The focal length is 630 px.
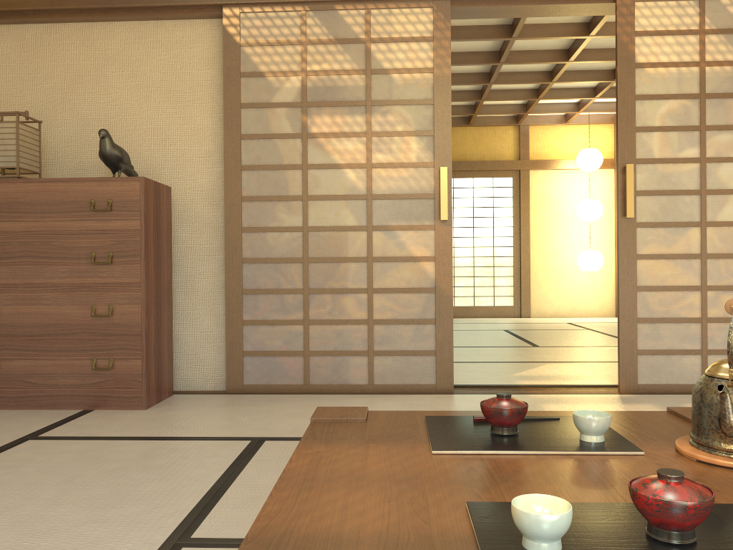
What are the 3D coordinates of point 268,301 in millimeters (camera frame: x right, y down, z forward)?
(-569, 152, 3695)

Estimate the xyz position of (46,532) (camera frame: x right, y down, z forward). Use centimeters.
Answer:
(-86, 69, 170)

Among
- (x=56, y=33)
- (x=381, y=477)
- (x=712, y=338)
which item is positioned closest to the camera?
(x=381, y=477)

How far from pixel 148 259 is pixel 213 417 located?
0.89 metres

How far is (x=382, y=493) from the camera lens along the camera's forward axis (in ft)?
3.29

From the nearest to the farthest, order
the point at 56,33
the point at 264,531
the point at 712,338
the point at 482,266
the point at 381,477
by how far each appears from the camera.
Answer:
the point at 264,531 → the point at 381,477 → the point at 712,338 → the point at 56,33 → the point at 482,266

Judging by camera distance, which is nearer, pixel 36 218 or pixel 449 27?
pixel 36 218

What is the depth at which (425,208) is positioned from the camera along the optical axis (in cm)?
365

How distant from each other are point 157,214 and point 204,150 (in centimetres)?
59

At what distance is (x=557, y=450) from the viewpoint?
3.98 feet

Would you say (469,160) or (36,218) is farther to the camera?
(469,160)

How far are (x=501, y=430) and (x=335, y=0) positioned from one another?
304 centimetres

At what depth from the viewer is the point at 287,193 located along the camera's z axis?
3.69m

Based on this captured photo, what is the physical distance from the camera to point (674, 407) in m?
1.56

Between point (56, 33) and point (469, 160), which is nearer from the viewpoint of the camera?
point (56, 33)

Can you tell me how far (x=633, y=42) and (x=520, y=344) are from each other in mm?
3108

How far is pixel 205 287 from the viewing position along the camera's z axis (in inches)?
150

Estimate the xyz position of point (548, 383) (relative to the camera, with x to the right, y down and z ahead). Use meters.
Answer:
(1.12, 0.67, 3.90)

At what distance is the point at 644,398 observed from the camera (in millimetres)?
3419

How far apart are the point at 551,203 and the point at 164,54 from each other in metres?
7.00

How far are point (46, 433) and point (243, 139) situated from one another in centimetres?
187

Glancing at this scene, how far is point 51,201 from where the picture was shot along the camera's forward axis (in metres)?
3.26

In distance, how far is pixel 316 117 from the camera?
12.1ft
